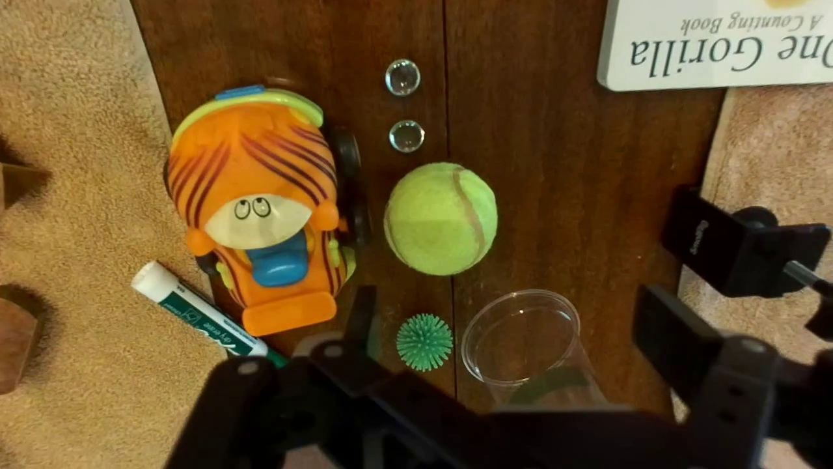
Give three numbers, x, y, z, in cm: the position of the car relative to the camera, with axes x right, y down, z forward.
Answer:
(-7.3, -3.6, 21.1)
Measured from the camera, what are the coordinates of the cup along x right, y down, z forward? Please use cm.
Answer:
(8.3, 8.9, 29.5)
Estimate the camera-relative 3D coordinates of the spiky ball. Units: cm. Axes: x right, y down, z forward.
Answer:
(0.4, 7.0, 32.0)
